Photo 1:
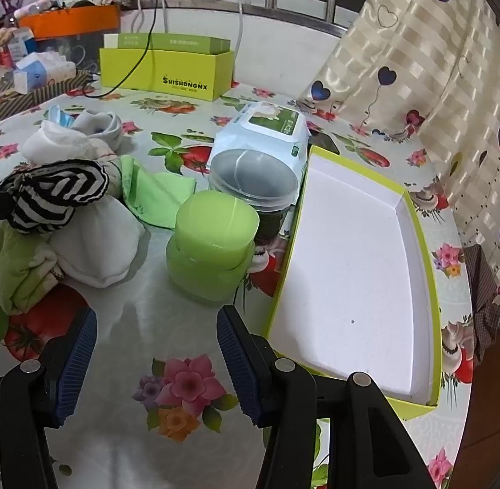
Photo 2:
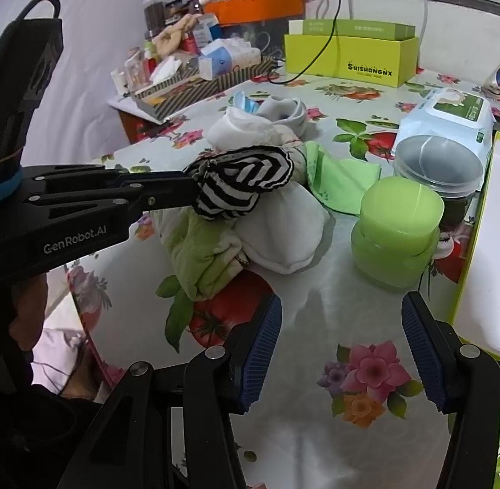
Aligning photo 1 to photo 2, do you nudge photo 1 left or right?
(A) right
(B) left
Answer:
A
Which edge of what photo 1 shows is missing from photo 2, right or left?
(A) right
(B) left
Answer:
A
